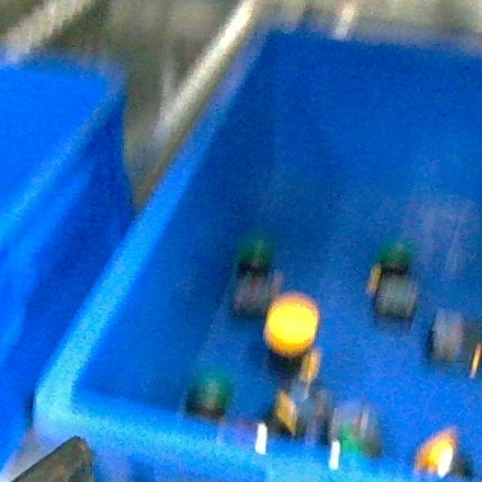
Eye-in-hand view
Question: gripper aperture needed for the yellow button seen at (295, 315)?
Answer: 4.1 cm

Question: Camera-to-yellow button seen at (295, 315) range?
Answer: 48.0 cm

